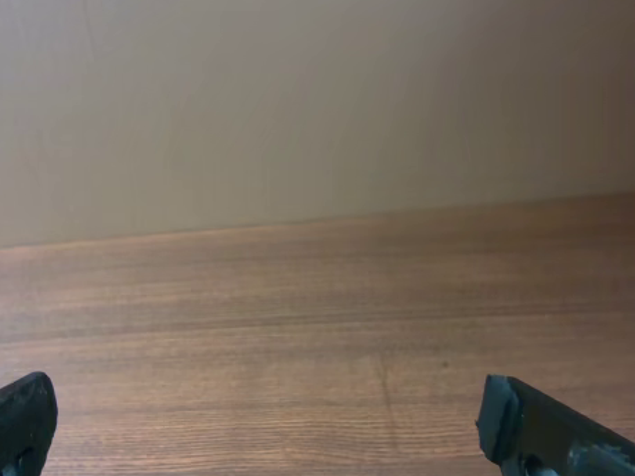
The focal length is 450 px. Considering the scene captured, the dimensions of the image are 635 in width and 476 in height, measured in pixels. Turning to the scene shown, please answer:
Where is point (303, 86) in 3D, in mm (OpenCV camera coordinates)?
(-18, -187, 553)

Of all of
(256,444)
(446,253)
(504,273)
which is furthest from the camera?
(446,253)

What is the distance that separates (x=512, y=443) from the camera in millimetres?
90

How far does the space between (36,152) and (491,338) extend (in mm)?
581

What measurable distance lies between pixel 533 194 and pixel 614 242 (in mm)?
142

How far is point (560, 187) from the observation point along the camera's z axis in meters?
0.65

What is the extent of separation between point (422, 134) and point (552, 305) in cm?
26.8

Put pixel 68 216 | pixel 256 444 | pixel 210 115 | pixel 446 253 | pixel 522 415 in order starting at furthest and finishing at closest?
pixel 68 216
pixel 210 115
pixel 446 253
pixel 256 444
pixel 522 415

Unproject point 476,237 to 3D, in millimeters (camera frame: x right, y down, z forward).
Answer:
(189, -1, 559)

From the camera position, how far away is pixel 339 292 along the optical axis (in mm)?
465

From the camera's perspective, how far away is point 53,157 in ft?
1.85

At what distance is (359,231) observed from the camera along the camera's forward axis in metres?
0.59

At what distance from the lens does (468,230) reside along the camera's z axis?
57.5 centimetres

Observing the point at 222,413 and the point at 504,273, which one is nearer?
the point at 222,413

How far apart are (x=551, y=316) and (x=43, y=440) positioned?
42.0 cm

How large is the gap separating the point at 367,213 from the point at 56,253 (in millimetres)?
436

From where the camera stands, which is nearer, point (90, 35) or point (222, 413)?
point (222, 413)

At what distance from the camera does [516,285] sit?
0.46 m

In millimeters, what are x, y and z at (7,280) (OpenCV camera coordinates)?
(-391, 54, 529)

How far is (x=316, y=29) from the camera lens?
0.52 meters

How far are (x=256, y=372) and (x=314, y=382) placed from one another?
0.161ft

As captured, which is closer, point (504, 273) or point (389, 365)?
point (389, 365)

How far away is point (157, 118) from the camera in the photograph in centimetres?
55.5
